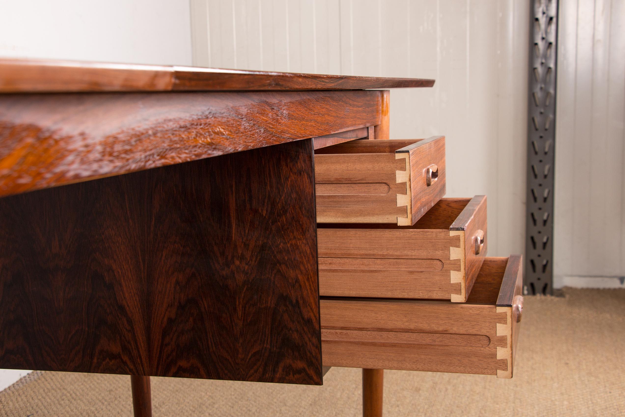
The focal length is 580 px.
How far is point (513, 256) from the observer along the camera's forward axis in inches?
48.6

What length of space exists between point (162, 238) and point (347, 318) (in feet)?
1.17

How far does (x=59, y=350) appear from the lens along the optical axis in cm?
87

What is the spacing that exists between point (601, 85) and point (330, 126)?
76.4 inches

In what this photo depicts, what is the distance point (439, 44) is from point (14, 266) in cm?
204

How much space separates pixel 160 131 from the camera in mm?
410

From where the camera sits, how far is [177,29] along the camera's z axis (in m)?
2.64

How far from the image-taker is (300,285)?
74 cm

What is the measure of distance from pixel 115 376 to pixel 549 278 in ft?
5.70

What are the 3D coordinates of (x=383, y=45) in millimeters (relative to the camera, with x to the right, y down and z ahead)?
(315, -719, 2543)

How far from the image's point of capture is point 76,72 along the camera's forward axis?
31 cm

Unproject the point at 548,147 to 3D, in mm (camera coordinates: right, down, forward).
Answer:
(963, -249, 2342)

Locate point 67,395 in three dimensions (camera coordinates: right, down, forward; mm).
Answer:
(-711, 541, 1668)

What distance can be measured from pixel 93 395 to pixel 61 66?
1572mm

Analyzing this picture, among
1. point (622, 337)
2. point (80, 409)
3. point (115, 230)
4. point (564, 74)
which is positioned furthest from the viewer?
point (564, 74)

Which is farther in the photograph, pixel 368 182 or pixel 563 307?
pixel 563 307

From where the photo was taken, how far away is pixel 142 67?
1.19ft

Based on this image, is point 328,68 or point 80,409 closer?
point 80,409

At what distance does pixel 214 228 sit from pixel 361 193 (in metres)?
0.26

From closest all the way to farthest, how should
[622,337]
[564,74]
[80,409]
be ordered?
[80,409], [622,337], [564,74]

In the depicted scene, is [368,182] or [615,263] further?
[615,263]

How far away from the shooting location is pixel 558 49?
7.75 feet

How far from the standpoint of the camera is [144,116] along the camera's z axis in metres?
0.39
